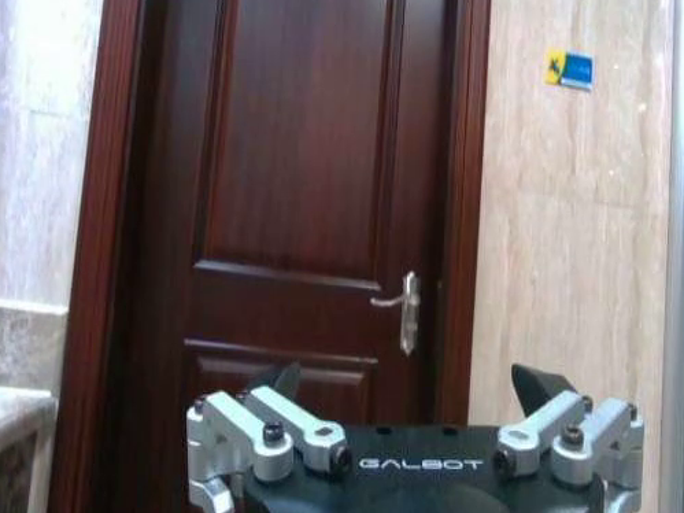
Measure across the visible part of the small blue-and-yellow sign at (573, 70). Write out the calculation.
Actual span ≈ 11.8 cm
Edge pixels: (547, 66), (592, 73)
Span in the image = √((592 - 547)² + (73 - 66)²) = 46 px
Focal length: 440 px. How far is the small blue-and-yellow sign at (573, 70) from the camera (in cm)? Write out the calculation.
Distance = focal length × actual span / span in the image = 440 × 11.8 / 46 = 112.9 cm
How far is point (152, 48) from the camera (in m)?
0.95
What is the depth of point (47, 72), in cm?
88.1
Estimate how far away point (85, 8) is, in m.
0.90
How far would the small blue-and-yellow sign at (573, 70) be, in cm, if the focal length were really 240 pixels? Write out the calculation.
Distance = focal length × actual span / span in the image = 240 × 11.8 / 46 = 61.6 cm
